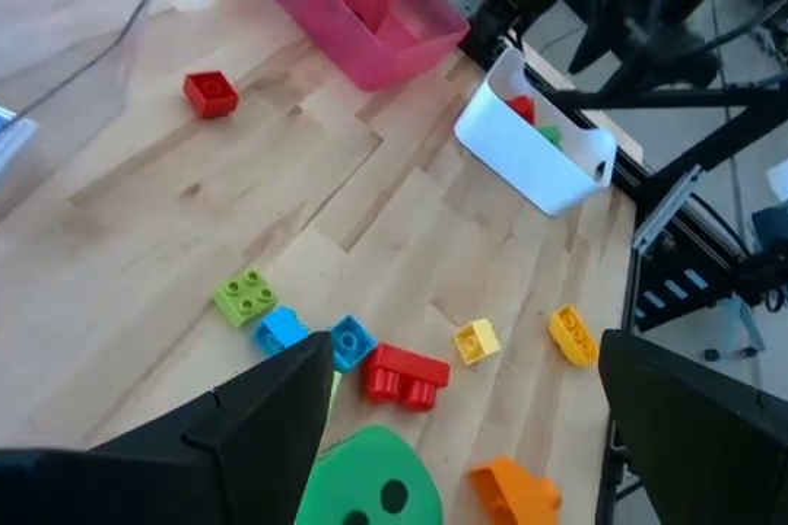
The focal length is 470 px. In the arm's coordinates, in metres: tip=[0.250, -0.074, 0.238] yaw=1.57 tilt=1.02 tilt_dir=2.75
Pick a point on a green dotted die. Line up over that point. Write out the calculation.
Green dotted die: at (374, 481)
Going straight down, the gripper lands at: (234, 480)
Gap right in the image ≈ 0.059 m
Gap up in the image ≈ -0.005 m
Image right, in the arm's axes = (cos(yaw), sin(yaw)) = (cos(1.57), sin(1.57)) = (0.001, 1.000)
Image up, in the arm's axes = (-sin(yaw), cos(yaw)) = (-1.000, 0.001)
Move = gap right × image right + gap up × image up = 0.059 × (0.001, 1.000) + (-0.005) × (-1.000, 0.001) = (0.005, 0.059) m
Target = tip + move = (0.250, -0.074) + (0.005, 0.059) = (0.255, -0.015) m
Length of the move = √(0.005² + 0.059²) = 0.059 m
Lined up to begin with (within 0.02 m)? 0.059 ≥ 0.02, so no
